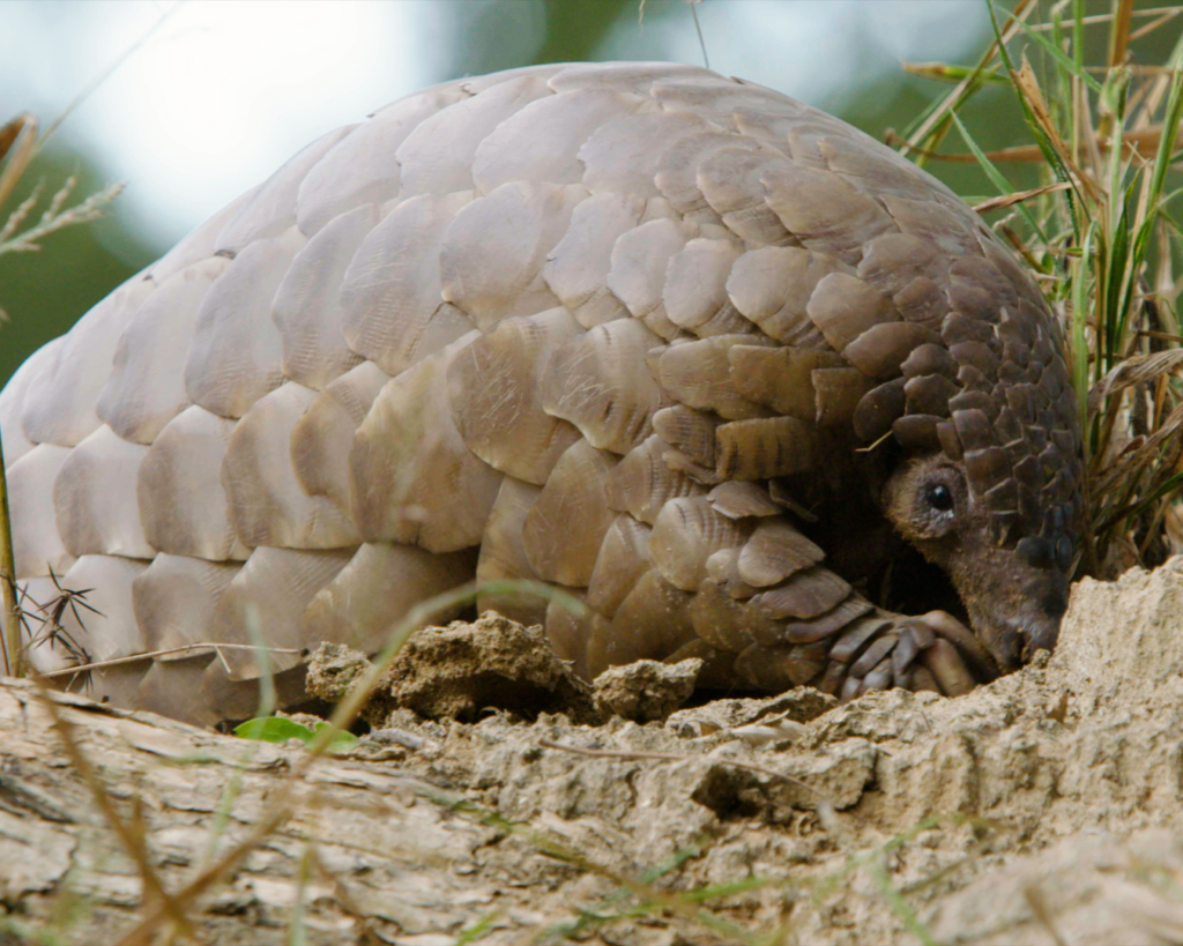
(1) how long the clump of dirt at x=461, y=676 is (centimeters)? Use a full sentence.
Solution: The physical length of the clump of dirt at x=461, y=676 comes to roughly 7.5 centimetres.
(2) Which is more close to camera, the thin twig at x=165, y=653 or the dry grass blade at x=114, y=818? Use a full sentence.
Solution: Weighing the thin twig at x=165, y=653 against the dry grass blade at x=114, y=818 for camera distance, the nearer is the dry grass blade.
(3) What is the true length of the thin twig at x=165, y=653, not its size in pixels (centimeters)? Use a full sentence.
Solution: Measured along its longest side, the thin twig at x=165, y=653 is about 7.6 centimetres.
